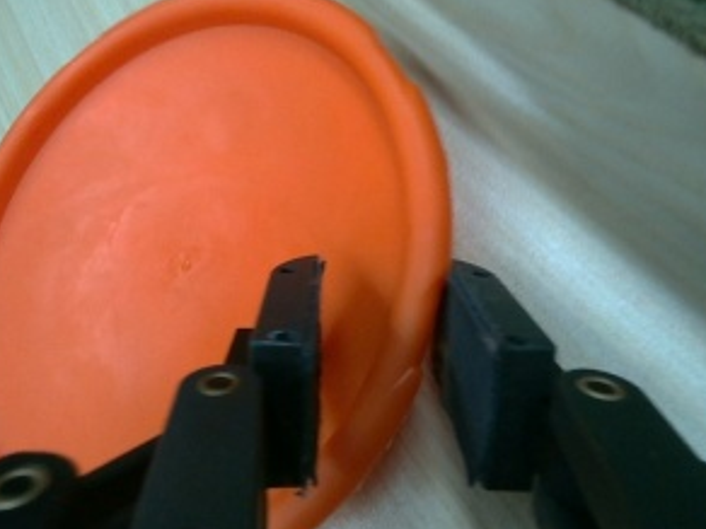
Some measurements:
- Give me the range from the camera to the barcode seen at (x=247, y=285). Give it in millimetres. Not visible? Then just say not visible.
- not visible
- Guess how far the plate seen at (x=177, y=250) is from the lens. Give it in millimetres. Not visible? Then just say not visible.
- approximately 133 mm
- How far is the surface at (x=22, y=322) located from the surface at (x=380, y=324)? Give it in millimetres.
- approximately 112 mm
